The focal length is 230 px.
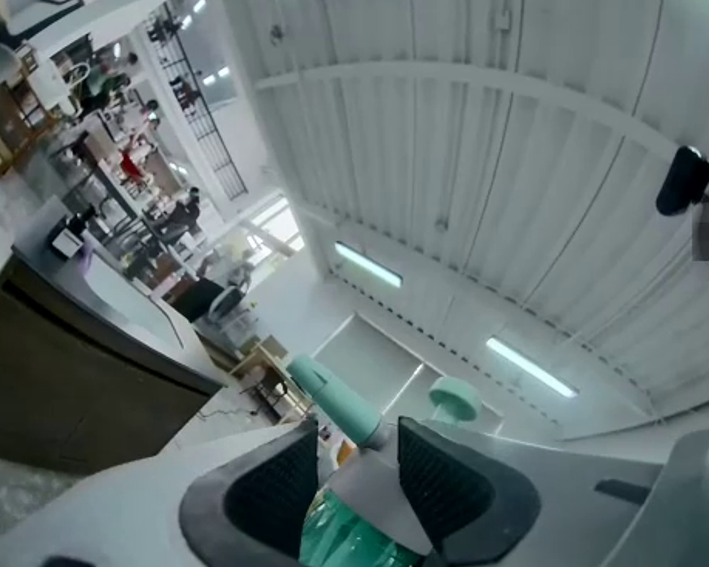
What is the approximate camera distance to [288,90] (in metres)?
2.40

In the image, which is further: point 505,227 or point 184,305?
point 184,305

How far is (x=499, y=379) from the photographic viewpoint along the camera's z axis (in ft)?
11.36

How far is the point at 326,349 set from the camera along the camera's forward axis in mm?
4705

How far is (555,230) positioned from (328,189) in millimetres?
2857

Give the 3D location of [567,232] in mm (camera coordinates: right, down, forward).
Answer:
(1638, -429, 1434)

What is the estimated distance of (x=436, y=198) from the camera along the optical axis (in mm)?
2193

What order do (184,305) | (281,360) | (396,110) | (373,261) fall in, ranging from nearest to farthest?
(396,110)
(184,305)
(373,261)
(281,360)

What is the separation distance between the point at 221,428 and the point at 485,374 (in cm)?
417.2

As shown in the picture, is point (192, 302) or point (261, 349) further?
point (261, 349)

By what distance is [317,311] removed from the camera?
510.5 cm

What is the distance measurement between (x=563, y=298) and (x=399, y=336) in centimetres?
312.0

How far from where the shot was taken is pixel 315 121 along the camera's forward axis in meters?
2.52

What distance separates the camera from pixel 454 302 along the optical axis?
306.1 cm

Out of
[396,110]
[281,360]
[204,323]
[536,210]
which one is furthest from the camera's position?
[281,360]

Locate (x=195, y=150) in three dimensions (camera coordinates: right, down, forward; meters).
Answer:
(-4.992, -4.310, 6.151)

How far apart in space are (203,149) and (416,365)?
8.79 meters

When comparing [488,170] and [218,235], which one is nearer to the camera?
[488,170]

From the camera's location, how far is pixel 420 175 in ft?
6.99

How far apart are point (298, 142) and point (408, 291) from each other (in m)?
2.78

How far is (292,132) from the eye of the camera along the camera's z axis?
116.13 inches

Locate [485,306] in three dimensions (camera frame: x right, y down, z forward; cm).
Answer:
(151.3, 24.8, 248.2)

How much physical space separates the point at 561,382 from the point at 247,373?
4.79 meters
